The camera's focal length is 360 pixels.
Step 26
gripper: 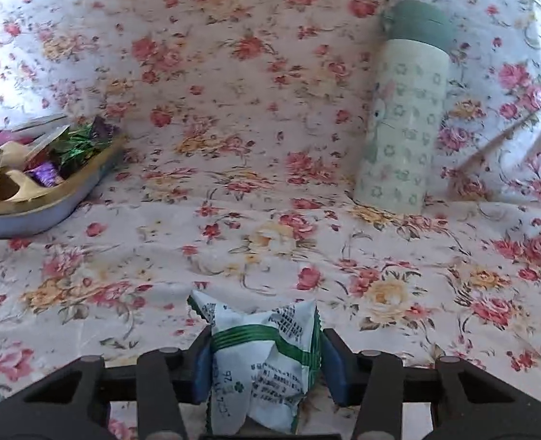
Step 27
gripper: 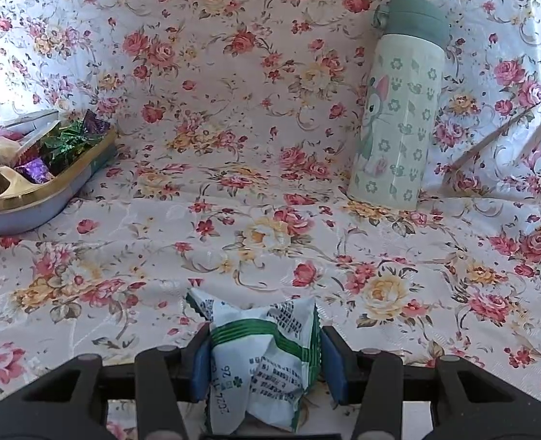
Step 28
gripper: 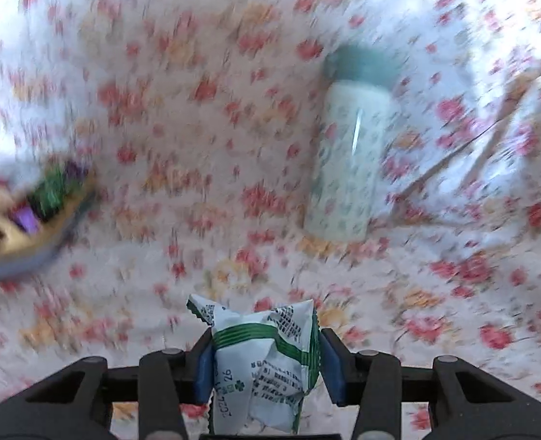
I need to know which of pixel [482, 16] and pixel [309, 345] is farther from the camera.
When pixel [482, 16] and pixel [309, 345] are compared by camera distance, the farther is pixel [482, 16].
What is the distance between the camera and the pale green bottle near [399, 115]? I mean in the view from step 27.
The distance between the camera and the pale green bottle near [399, 115] comes out to 267 mm.
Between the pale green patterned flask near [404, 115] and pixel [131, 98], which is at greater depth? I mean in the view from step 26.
Comparing pixel [131, 98] and the pale green patterned flask near [404, 115], the more distant object is pixel [131, 98].
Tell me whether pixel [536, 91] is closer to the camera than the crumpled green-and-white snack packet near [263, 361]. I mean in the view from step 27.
no
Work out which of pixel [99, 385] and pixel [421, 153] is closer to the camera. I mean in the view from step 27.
Measured from the camera, the closer of pixel [99, 385] and pixel [421, 153] is pixel [99, 385].
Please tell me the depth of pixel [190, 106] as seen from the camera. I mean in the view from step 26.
Looking through the camera, pixel [190, 106] is about 370 mm away.
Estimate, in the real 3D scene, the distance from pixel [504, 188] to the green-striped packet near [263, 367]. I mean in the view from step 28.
Measured in 3D, the distance from pixel [504, 188] to the green-striped packet near [263, 367] is 282 mm.
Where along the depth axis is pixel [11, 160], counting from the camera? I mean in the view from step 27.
Looking through the camera, pixel [11, 160] is about 235 mm away.
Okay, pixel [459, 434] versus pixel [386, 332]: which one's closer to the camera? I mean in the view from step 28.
In the depth comparison of pixel [459, 434] and pixel [386, 332], the closer one is pixel [459, 434].
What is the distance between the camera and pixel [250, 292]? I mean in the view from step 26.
The camera sees pixel [250, 292] at a depth of 191 mm.
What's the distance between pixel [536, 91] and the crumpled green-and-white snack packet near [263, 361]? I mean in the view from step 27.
The real-world distance between pixel [536, 91] and the crumpled green-and-white snack packet near [263, 361] is approximately 301 mm.
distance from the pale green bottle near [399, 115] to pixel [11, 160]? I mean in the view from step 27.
The 3D distance between the pale green bottle near [399, 115] and pixel [11, 160] comes to 314 mm.
